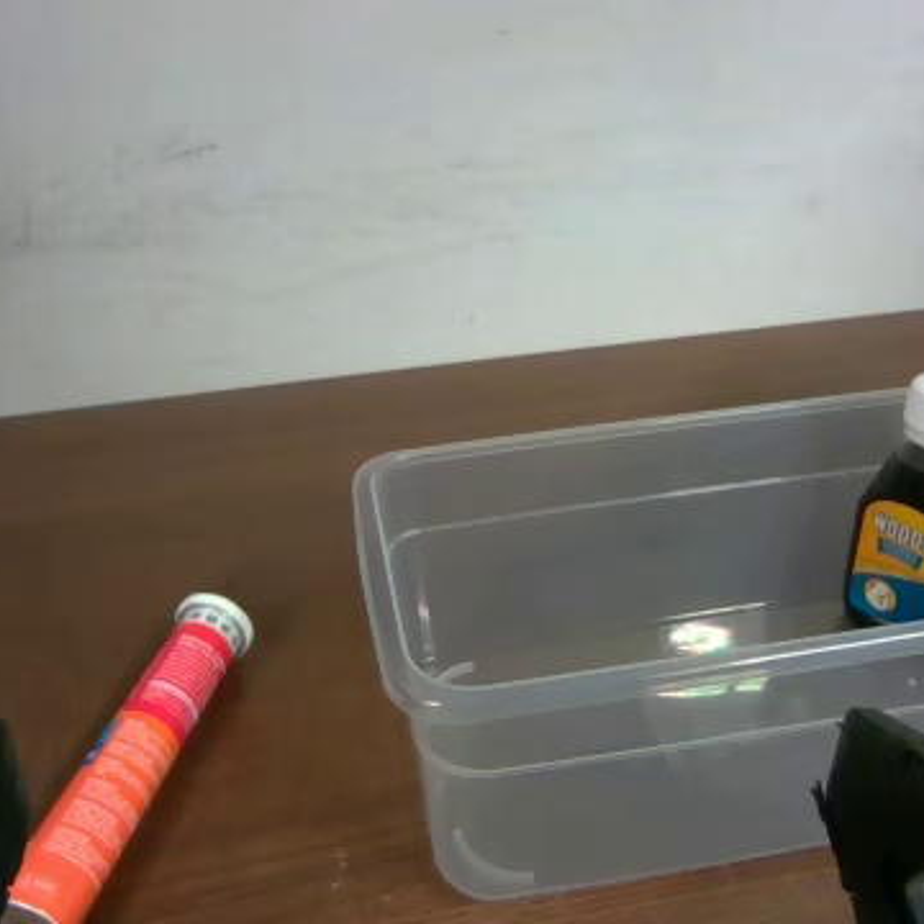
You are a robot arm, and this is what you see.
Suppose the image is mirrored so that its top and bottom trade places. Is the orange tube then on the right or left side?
left
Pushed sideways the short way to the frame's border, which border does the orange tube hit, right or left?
left
